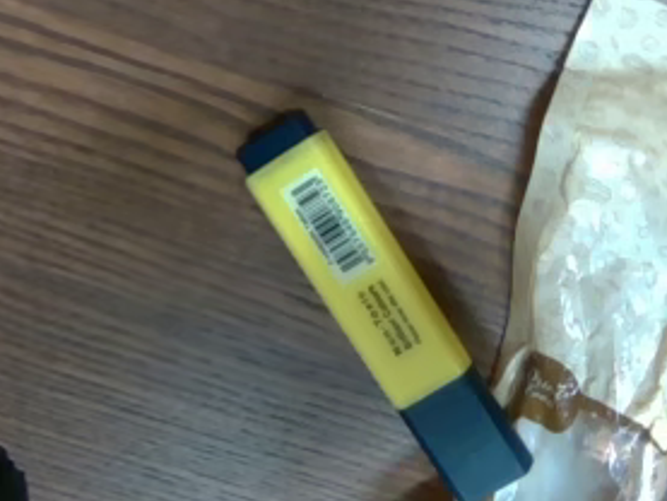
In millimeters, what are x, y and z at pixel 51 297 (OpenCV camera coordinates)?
(-80, 13, 238)

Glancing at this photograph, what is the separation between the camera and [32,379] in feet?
0.804

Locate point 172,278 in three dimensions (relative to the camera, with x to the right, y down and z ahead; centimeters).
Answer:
(-4.5, 0.8, 23.3)

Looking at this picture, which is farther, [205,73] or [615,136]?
[205,73]

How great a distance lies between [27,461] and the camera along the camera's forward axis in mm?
252

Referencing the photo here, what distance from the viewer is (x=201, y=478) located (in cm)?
24.7

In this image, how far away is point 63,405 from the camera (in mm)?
246

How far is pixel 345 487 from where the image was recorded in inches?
9.56

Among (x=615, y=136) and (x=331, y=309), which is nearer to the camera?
(x=615, y=136)

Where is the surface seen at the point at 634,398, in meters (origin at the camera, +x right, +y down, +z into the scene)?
(0.078, 0.038, 0.195)

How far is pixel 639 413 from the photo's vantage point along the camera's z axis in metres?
0.194

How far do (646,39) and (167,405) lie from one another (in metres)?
0.173

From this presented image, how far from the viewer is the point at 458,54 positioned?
0.208 meters

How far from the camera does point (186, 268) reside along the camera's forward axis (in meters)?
0.232

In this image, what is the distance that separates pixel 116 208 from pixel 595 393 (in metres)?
0.141

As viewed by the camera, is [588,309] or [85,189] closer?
[588,309]

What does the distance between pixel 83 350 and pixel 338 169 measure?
9.6 cm

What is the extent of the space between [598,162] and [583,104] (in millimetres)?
16

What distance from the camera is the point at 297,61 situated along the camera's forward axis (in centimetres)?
21.4

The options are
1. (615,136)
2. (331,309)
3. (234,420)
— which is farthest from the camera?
(234,420)

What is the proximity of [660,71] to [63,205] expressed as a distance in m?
0.169

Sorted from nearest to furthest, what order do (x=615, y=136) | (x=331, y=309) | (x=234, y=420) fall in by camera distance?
1. (x=615, y=136)
2. (x=331, y=309)
3. (x=234, y=420)

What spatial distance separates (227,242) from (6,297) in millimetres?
67
